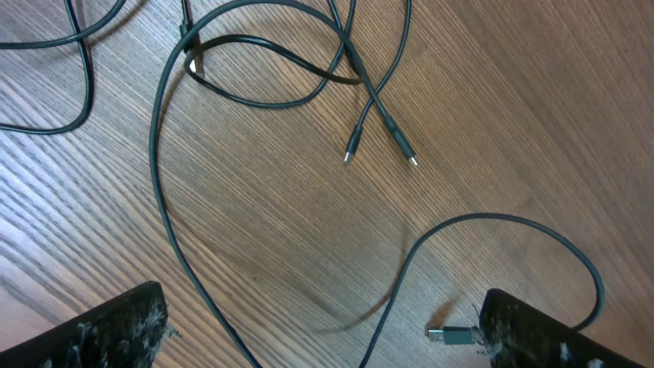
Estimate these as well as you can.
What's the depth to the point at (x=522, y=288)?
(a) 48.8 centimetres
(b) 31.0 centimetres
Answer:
(b) 31.0 centimetres
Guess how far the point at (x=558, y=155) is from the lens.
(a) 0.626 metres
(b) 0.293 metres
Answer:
(b) 0.293 metres
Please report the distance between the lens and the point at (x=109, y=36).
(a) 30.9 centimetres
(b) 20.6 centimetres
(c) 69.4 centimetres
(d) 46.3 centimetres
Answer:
(b) 20.6 centimetres
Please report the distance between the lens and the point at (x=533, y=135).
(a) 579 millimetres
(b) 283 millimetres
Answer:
(b) 283 millimetres
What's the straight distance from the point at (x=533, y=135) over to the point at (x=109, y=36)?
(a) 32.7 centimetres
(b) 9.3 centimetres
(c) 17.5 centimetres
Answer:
(a) 32.7 centimetres
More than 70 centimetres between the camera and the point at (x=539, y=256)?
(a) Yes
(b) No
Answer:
(b) No
